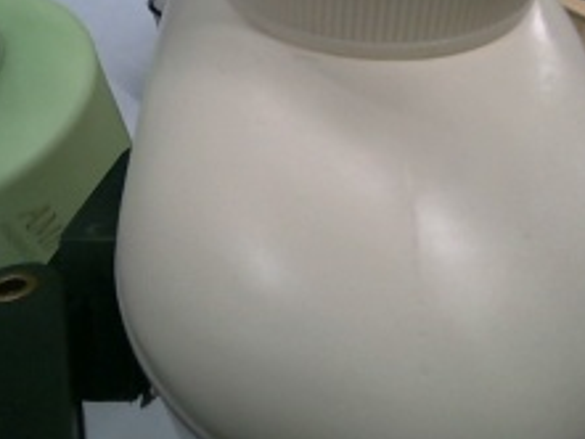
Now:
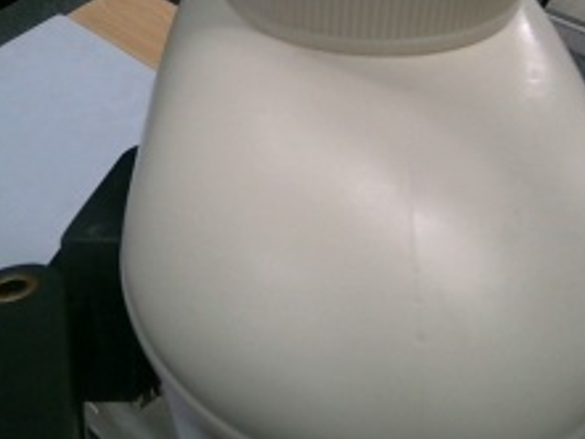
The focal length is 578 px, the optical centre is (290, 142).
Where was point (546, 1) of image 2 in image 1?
out of view
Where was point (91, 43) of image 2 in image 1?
out of view
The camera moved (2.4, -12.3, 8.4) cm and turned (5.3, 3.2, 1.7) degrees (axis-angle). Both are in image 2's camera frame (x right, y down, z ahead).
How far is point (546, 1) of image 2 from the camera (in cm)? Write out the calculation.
In image 1: out of view, so can't triangulate
Estimated depth ≈ 156.4 cm
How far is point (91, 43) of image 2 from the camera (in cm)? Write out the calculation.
In image 1: out of view, so can't triangulate
Estimated depth ≈ 48.1 cm
